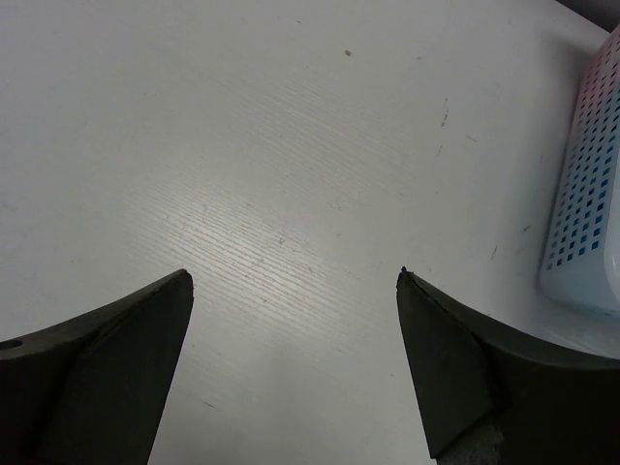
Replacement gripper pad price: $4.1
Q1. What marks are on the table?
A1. The pale surface has small dark scuffs, specks and scratches scattered over it.

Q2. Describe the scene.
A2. Two dark gripper fingers reach in from the bottom over a pale, scuffed surface. A white object with rows of small holes is partly visible at the right edge, and the rest of the surface is mostly empty.

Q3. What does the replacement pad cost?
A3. $4.1

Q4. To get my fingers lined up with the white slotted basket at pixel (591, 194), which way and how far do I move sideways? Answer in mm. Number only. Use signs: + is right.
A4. 220

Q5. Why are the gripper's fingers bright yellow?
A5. They aren't yellow; they're black.

